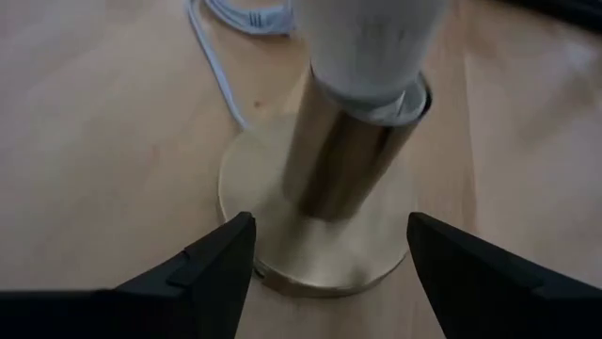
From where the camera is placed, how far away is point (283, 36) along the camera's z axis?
247 mm

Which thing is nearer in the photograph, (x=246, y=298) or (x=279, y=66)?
(x=246, y=298)

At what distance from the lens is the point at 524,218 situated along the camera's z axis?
18.2 cm

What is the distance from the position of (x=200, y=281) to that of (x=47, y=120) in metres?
0.153

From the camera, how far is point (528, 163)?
0.704ft

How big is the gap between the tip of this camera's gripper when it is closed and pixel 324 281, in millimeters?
30

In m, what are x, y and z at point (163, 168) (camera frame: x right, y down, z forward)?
(-0.070, -0.002, 0.152)

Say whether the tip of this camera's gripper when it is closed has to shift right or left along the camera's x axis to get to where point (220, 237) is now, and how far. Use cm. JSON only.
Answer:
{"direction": "left", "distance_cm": 3.2}

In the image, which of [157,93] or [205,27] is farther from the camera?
[205,27]

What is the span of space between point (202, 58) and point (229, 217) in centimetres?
13.0

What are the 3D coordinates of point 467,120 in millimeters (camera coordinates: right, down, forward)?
(125, -40, 231)

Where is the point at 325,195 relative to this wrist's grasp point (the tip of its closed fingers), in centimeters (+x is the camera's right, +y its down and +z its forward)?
(-0.1, -1.0, 1.2)

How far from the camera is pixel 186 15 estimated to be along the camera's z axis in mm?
237

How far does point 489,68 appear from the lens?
28.9 centimetres

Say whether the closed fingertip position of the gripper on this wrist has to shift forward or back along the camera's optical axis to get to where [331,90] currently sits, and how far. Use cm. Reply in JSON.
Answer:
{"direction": "back", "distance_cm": 2.3}

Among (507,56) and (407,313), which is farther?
(507,56)

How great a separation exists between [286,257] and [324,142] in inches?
2.11

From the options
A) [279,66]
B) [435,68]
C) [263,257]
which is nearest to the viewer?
[263,257]

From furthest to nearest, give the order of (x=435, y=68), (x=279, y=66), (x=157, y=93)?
(x=435, y=68) > (x=279, y=66) > (x=157, y=93)

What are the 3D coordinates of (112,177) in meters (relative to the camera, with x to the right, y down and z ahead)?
(-0.091, 0.002, 0.144)

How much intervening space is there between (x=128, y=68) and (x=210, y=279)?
17.6 centimetres

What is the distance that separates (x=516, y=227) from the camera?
0.177 meters

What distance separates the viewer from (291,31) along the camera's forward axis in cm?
24.6

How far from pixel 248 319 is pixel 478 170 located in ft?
0.554

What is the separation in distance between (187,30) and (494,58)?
0.288 meters

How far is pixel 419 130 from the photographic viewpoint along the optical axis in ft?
0.693

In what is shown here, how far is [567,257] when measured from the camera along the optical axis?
0.171 meters
